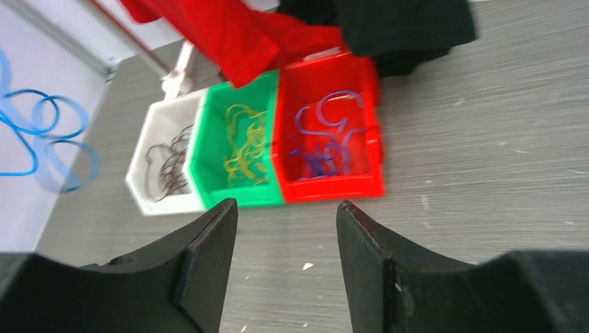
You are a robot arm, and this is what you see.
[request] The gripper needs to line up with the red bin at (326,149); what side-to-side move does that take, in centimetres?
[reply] Right: 5 centimetres
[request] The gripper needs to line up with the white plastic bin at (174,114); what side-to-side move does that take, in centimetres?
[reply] Left: 19 centimetres
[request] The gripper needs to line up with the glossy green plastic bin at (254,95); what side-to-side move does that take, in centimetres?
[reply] Left: 5 centimetres
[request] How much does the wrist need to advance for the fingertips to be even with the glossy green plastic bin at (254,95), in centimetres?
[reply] 29 centimetres
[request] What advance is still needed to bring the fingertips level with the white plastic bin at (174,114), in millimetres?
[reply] 320 millimetres
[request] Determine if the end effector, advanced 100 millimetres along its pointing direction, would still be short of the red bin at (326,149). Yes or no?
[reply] Yes
